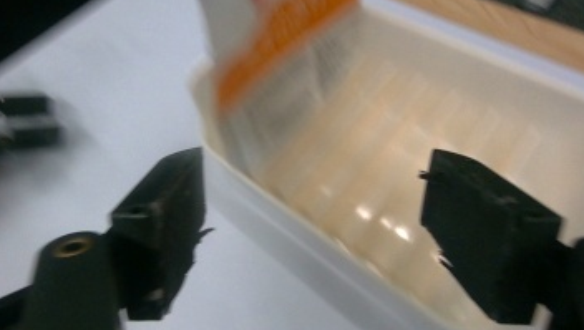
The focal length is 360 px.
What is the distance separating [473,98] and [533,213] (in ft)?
0.857

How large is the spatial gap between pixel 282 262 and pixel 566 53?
0.340 meters

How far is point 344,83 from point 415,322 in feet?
0.647

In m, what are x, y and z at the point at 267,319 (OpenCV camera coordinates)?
(-0.017, 0.107, 0.251)

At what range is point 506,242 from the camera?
71mm

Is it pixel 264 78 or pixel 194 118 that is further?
pixel 194 118

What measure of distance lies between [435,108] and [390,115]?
0.037m

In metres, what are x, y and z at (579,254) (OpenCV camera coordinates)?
(0.051, 0.016, 0.066)

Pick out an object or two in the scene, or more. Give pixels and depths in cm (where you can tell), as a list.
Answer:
- orange-and-white packet (284, 33): 23.4 cm
- white ridged tray (458, 150)

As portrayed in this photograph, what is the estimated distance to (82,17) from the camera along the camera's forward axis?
42.9 centimetres

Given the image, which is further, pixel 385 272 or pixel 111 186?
pixel 111 186

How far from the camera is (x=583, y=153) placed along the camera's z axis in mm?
279

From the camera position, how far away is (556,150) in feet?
0.947

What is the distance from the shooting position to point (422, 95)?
1.007 ft

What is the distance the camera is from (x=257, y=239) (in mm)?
278

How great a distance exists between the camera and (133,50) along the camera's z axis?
0.393 m

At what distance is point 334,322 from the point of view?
0.807 feet

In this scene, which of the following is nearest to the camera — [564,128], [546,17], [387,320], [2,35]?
[387,320]
